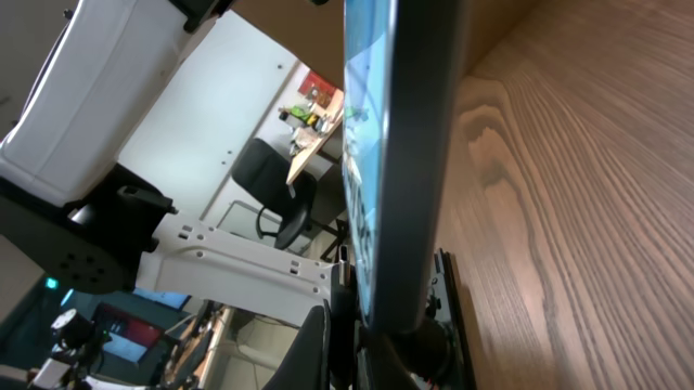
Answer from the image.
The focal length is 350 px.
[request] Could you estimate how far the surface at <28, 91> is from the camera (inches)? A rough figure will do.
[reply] 98 in
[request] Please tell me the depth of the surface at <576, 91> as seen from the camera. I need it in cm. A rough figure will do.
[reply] 46 cm
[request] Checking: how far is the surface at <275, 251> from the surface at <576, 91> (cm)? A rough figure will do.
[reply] 43 cm
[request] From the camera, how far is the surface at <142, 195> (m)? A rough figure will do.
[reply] 0.30 m
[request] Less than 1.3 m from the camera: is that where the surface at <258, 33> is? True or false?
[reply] False
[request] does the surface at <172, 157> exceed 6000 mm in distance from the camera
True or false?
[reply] False
